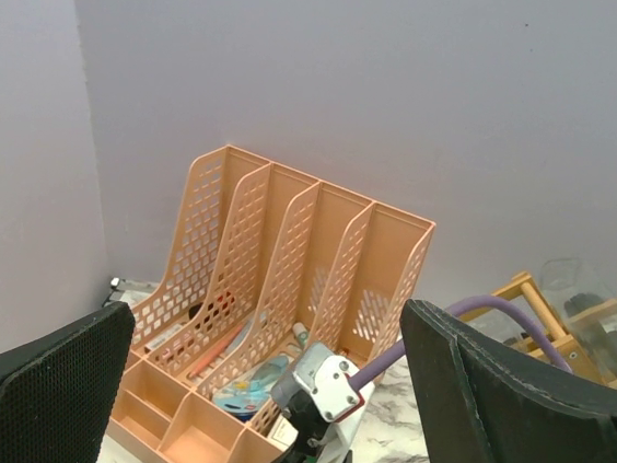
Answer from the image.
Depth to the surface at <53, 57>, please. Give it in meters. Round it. Roughly 0.58 meters.
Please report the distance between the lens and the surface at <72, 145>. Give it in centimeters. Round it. Roughly 66 centimeters.
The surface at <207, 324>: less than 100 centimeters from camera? Yes.
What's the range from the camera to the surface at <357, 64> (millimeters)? Roughly 633 millimeters.
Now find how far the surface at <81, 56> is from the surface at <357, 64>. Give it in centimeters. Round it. Roughly 38 centimeters.
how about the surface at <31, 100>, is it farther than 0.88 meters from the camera No.
